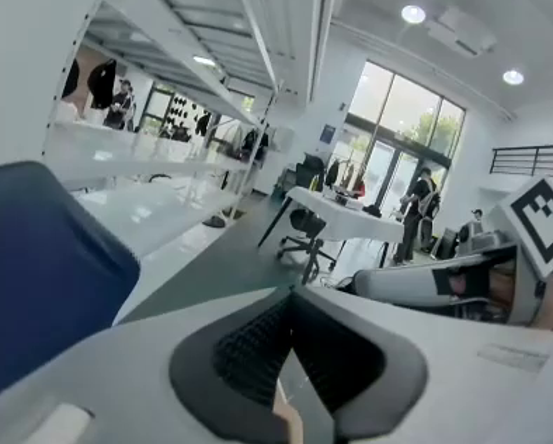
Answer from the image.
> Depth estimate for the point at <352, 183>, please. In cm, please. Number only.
521.2
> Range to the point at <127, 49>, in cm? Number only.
67.7
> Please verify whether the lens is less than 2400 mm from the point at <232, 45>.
yes
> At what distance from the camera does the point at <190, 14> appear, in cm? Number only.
88.5
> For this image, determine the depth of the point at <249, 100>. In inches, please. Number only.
198.0
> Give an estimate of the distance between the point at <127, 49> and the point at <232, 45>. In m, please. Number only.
0.799
